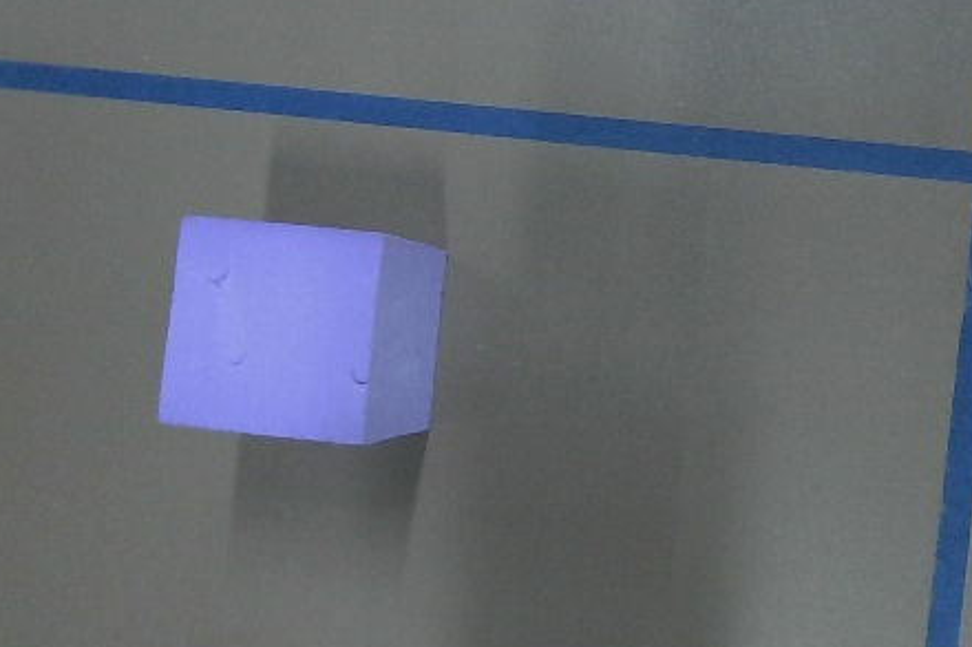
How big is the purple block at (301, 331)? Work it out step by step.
True span ≈ 8.0 cm
Endpoints: (170, 319), (436, 345)
Apparent span = √((436 - 170)² + (345 - 319)²) = 267 px
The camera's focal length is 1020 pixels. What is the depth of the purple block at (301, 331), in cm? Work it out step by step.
Depth = focal length · true span / apparent span = 1020 · 8.0 / 267 = 30.6 cm
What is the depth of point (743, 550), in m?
0.33
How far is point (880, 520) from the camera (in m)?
0.33
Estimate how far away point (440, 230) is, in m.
0.35
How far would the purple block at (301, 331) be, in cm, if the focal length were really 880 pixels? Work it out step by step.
Depth = focal length · true span / apparent span = 880 · 8.0 / 267 = 26.4 cm
